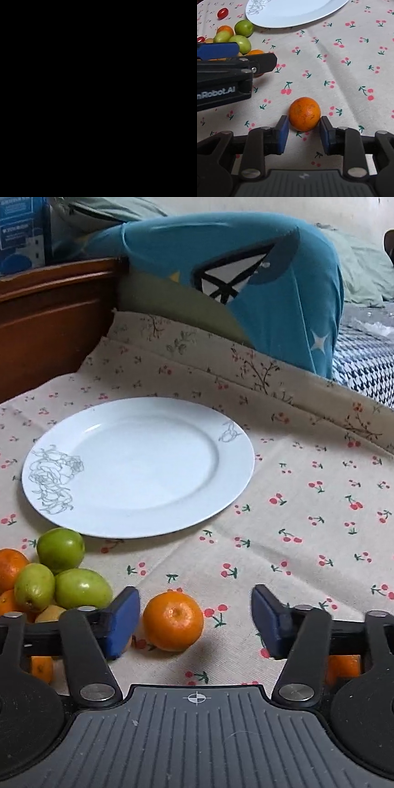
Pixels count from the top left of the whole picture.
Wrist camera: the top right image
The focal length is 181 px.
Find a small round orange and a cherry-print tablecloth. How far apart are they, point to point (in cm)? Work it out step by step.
Small round orange: pixel (304, 114), depth ≈ 14.4 cm
Cherry-print tablecloth: pixel (391, 65), depth ≈ 18.8 cm
Difference across the image ≈ 10.8 cm
Depth difference = 18.8 − 14.4 = 4.4 cm
Distance = √(difference across the image² + depth difference²) = √(10.8² + 4.4²) = 11.7 cm
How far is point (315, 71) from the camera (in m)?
0.21
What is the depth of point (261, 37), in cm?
27.8
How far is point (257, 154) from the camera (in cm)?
6.9
